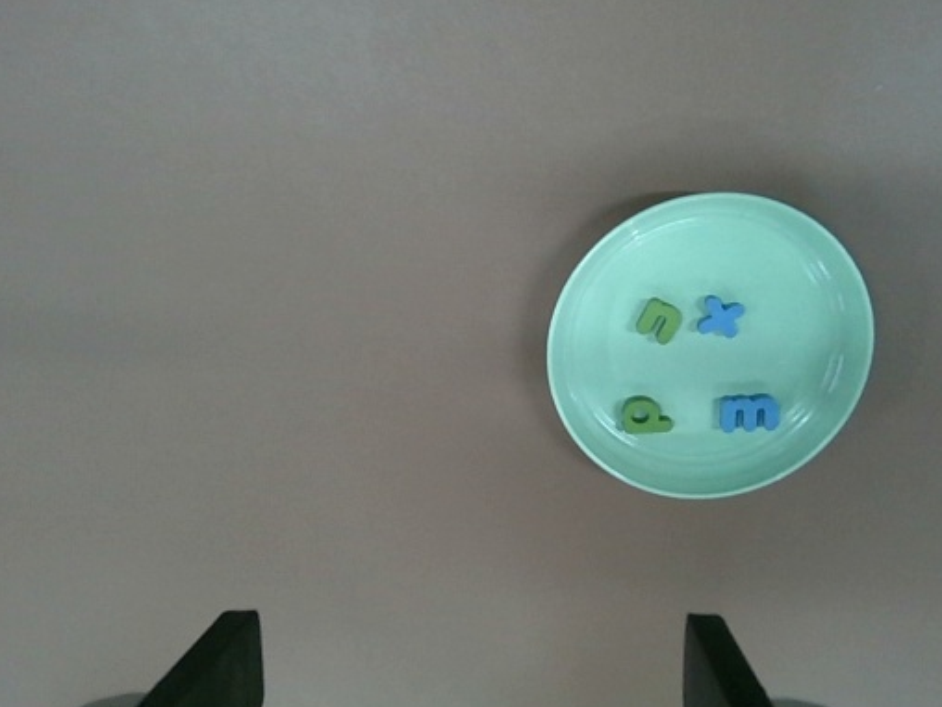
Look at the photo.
Figure out the distance from the fingertips to the small green hooked lowercase letter located at (642, 416). Reply in plain English. It measures 337 mm.
Relative move from jaws to the green plate located at (694, 394)? Reply in plain English. 128 mm to the right, 27 mm up and 320 mm forward in the hand's frame.
